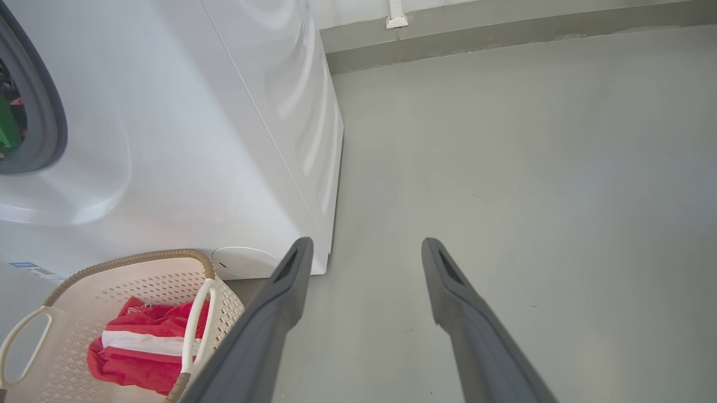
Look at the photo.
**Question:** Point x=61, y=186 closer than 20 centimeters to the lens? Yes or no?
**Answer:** no

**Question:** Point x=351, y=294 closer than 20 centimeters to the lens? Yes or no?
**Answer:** no

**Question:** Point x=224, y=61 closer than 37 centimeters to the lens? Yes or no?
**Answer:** yes

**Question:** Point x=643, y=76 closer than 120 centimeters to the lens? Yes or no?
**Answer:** yes

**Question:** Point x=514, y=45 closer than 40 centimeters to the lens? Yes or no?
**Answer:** no

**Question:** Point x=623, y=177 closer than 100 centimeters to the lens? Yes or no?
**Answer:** yes

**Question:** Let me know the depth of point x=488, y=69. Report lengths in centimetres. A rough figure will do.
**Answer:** 76 centimeters

